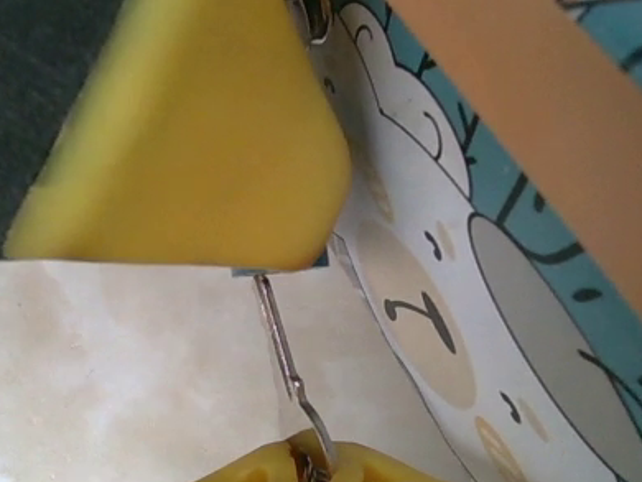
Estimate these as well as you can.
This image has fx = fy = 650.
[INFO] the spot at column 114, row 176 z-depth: 4.8cm.
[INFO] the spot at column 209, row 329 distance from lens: 15.6cm.
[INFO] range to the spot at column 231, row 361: 15.3cm.
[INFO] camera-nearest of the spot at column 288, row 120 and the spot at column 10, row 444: The spot at column 288, row 120.
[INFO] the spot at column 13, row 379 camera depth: 15.8cm.
